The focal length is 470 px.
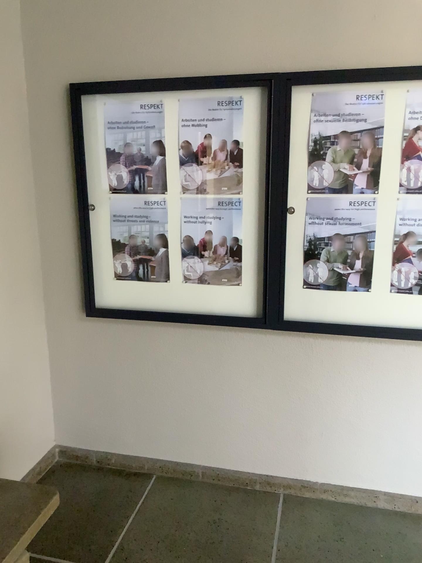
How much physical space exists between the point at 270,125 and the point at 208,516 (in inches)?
71.2

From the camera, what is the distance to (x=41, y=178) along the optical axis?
7.76 feet

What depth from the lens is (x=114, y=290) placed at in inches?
94.4

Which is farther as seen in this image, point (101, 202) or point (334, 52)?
point (101, 202)

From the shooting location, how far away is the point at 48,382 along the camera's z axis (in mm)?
2596

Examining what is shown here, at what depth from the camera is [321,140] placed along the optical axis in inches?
79.3

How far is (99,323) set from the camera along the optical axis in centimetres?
247

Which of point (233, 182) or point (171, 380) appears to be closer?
point (233, 182)

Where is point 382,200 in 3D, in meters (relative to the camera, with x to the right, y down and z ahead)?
(0.74, -0.32, 2.01)

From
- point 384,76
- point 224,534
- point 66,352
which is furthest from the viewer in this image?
point 66,352

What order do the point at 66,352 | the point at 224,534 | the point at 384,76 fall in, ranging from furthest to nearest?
the point at 66,352 → the point at 224,534 → the point at 384,76

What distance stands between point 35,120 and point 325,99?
1374 mm

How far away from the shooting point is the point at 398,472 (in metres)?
2.27

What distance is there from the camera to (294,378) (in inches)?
90.2

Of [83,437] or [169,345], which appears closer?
[169,345]

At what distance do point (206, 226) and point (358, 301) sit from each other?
2.54 ft

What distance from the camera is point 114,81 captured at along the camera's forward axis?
7.11 ft

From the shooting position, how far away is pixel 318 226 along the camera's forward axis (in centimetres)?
210

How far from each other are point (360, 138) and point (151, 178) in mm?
949

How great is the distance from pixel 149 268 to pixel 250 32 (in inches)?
45.2

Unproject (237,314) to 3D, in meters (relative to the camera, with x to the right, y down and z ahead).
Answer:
(0.13, 0.19, 2.28)

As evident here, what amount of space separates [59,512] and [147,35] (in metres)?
2.23

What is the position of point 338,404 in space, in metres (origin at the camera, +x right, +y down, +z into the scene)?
(0.62, 0.62, 2.26)
